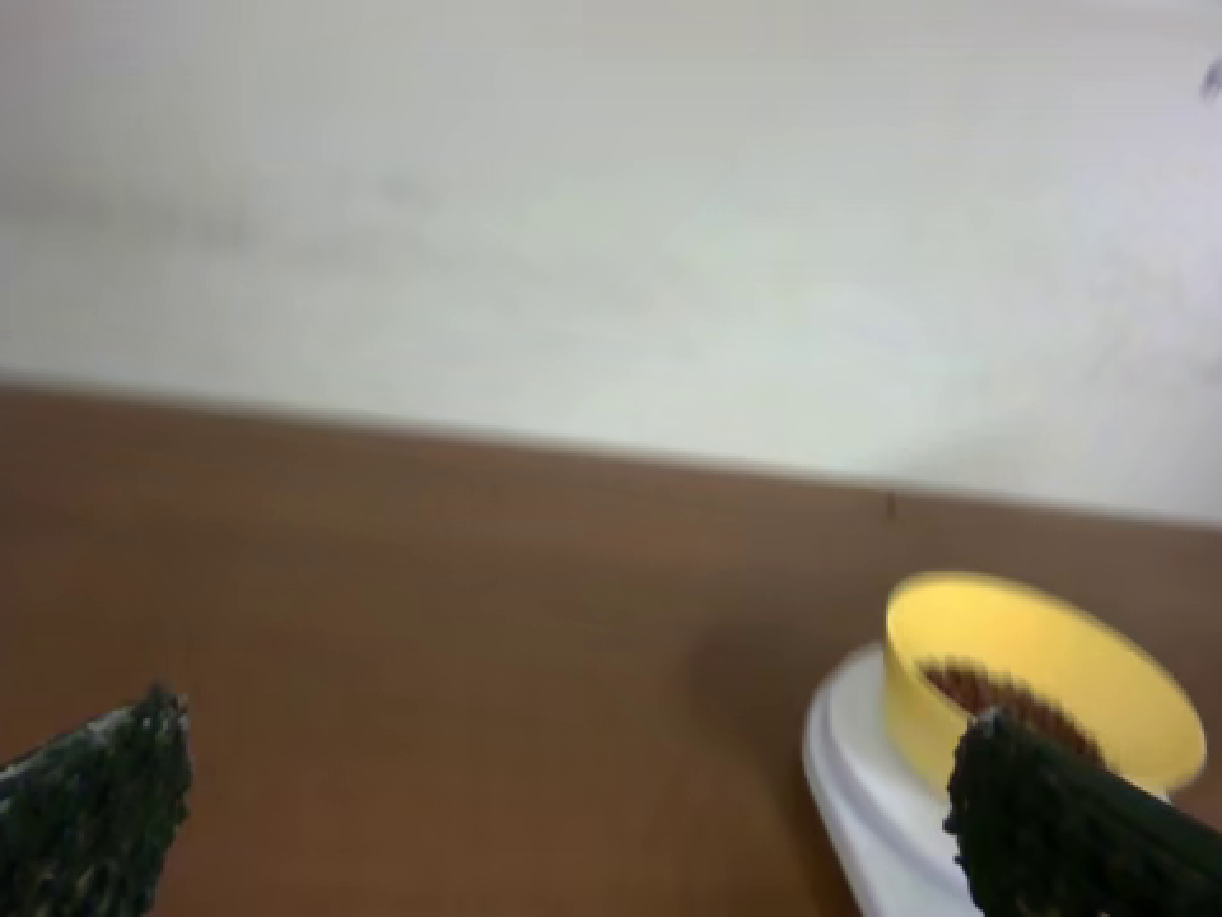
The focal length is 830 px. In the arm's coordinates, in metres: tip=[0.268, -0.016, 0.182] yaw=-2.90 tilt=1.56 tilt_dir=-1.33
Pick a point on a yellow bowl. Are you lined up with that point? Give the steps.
Yellow bowl: pixel (966, 615)
Going straight down, the gripper lands: below the image
Gap right in the image ≈ 0.202 m
Gap up in the image ≈ 0.242 m
Image right, in the arm's axes = (cos(yaw), sin(yaw)) = (cos(-2.90), sin(-2.90)) = (-0.971, -0.239)
Image up, in the arm's axes = (-sin(yaw), cos(yaw)) = (0.239, -0.971)
Move = gap right × image right + gap up × image up = 0.202 × (-0.971, -0.239) + 0.242 × (0.239, -0.971) = (-0.138, -0.283) m
New position = tip + move = (0.268, -0.016) + (-0.138, -0.283) = (0.130, -0.299) m
Distance to move = √((-0.138)² + (-0.283)²) = 0.315 m
Lined up (within 0.02 m)? 0.315 ≥ 0.02, so no
